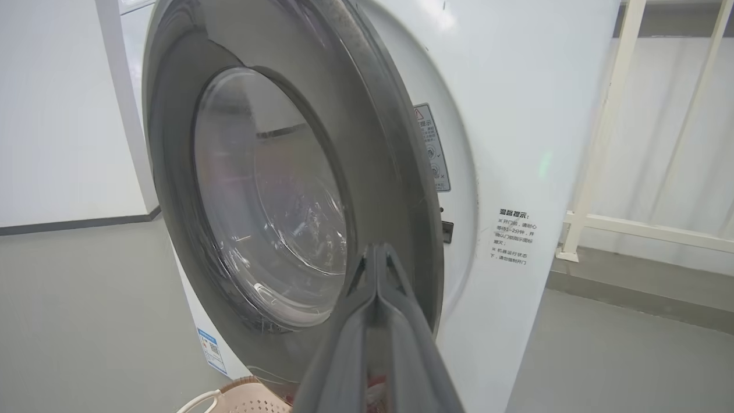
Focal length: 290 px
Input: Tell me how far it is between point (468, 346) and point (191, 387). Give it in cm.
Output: About 66.0 centimetres apart.
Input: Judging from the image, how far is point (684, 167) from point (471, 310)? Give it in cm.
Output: About 119.0 centimetres apart.
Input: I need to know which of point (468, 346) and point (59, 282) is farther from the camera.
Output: Point (59, 282) is deeper.
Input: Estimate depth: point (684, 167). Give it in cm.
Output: About 92.8 centimetres.
